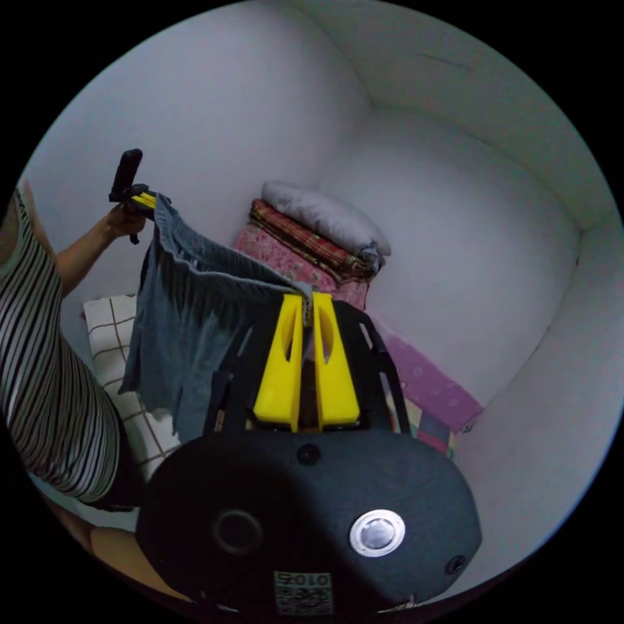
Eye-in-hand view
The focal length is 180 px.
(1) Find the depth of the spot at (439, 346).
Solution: 1.77m
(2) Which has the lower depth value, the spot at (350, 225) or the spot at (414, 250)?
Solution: the spot at (350, 225)
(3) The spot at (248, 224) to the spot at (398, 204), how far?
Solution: 1.63m
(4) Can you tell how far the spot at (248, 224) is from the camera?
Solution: 1.72m
